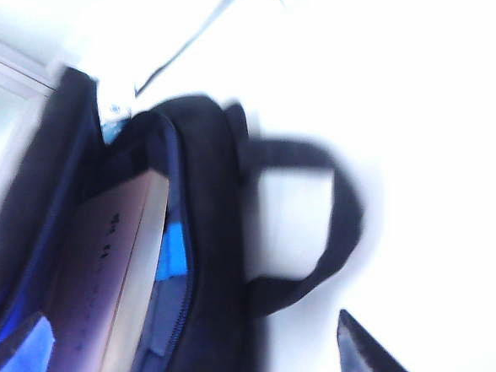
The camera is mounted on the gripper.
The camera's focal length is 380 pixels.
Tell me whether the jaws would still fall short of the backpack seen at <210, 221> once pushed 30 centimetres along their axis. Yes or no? no
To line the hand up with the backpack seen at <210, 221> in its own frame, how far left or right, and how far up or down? left by 0.8 centimetres, then down by 8.2 centimetres
